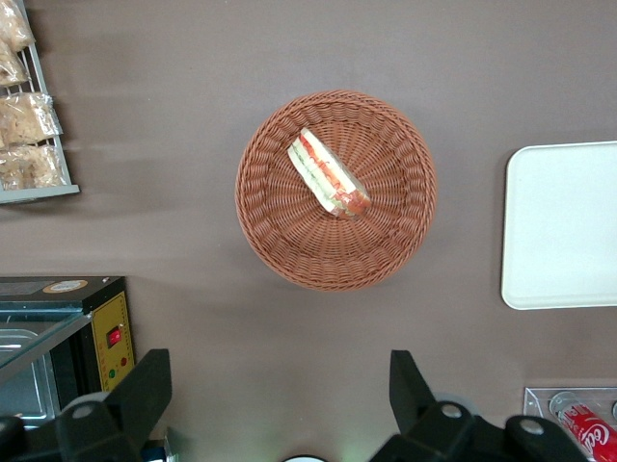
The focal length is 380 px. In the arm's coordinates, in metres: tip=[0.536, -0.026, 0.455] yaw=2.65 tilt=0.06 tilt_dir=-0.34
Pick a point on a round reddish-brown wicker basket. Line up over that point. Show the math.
Round reddish-brown wicker basket: at (324, 252)
Going straight down, the gripper lands at: (317, 220)
Offset right in the image: about 0.011 m
Offset up in the image: about -0.053 m
Image right, in the arm's axes = (cos(yaw), sin(yaw)) = (cos(2.65), sin(2.65)) = (-0.882, 0.472)
Image up, in the arm's axes = (-sin(yaw), cos(yaw)) = (-0.472, -0.882)
Move = offset right * image right + offset up * image up = 0.011 * (-0.882, 0.472) + (-0.053) * (-0.472, -0.882) = (0.015, 0.052) m
New position = tip + move = (0.536, -0.026) + (0.015, 0.052) = (0.551, 0.026) m
Length of the move = sqrt(0.015^2 + 0.052^2) = 0.054 m
Lined up before the move (within 0.02 m)? 0.054 >= 0.02, so no
